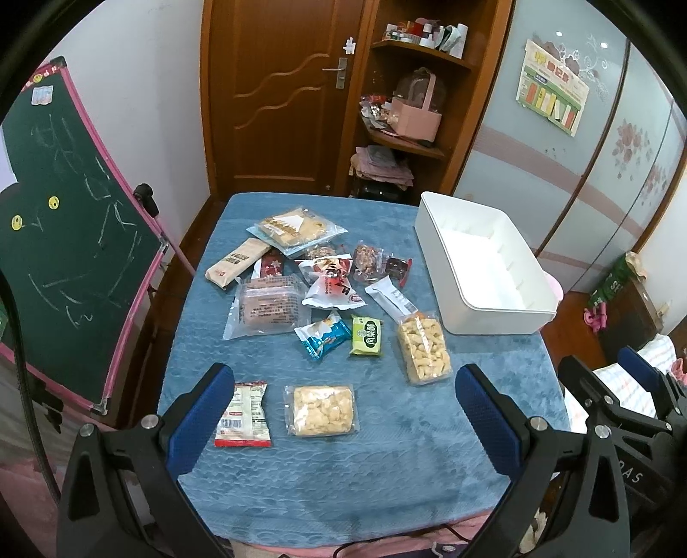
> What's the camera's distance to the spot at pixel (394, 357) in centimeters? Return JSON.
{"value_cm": 36.8}
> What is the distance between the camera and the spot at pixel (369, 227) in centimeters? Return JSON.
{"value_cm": 55.5}
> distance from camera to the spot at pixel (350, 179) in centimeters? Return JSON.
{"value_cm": 157.8}
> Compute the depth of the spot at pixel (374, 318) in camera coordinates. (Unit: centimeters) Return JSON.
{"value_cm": 40.9}
